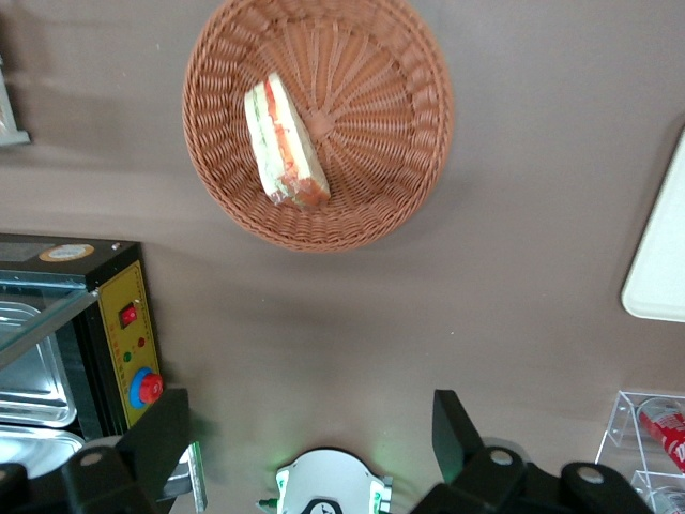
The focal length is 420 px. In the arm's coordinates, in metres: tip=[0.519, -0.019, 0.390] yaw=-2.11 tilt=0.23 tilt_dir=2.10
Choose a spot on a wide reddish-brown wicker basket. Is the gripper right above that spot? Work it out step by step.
Wide reddish-brown wicker basket: pixel (375, 181)
Spot straight below the gripper: (367, 195)
Error right in the picture ≈ 0.009 m
Error up in the picture ≈ 0.017 m
Picture right, in the arm's axes = (cos(yaw), sin(yaw)) = (cos(-2.11), sin(-2.11)) = (-0.513, -0.858)
Picture up, in the arm's axes = (-sin(yaw), cos(yaw)) = (0.858, -0.513)
Move = error right · picture right + error up · picture up = 0.009 · (-0.513, -0.858) + 0.017 · (0.858, -0.513) = (0.010, -0.016) m
New position = tip + move = (0.519, -0.019) + (0.010, -0.016) = (0.529, -0.035) m
Distance to move = √(0.010² + (-0.016)²) = 0.019 m
Lined up (within 0.02 m)? 0.019 < 0.02, so yes
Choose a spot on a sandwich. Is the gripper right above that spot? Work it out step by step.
Sandwich: pixel (284, 145)
Spot straight below the gripper: (367, 195)
Error right in the picture ≈ -0.078 m
Error up in the picture ≈ 0.069 m
Picture right, in the arm's axes = (cos(yaw), sin(yaw)) = (cos(-2.11), sin(-2.11)) = (-0.513, -0.858)
Picture up, in the arm's axes = (-sin(yaw), cos(yaw)) = (0.858, -0.513)
Move = error right · picture right + error up · picture up = -0.078 · (-0.513, -0.858) + 0.069 · (0.858, -0.513) = (0.099, 0.032) m
New position = tip + move = (0.519, -0.019) + (0.099, 0.032) = (0.618, 0.013) m
Distance to move = √(0.099² + 0.032²) = 0.104 m
Lined up (within 0.02 m)? 0.104 ≥ 0.02, so no
